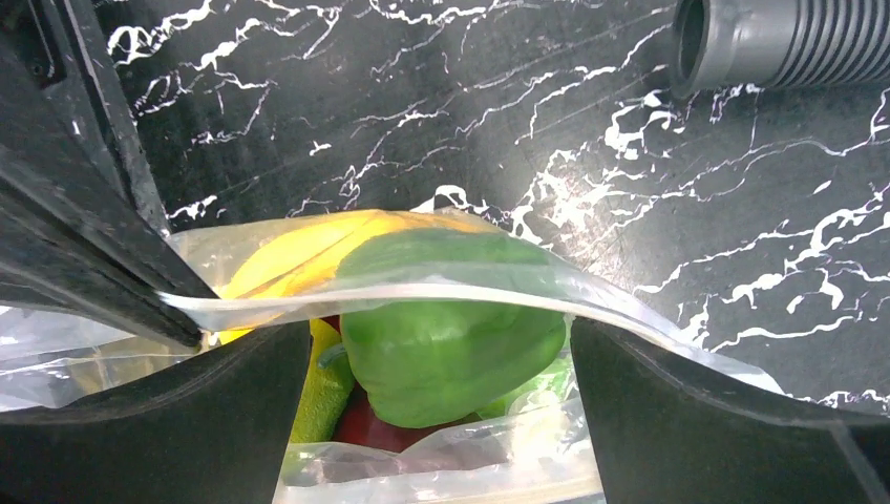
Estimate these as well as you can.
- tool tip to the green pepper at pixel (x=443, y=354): 1.3 cm
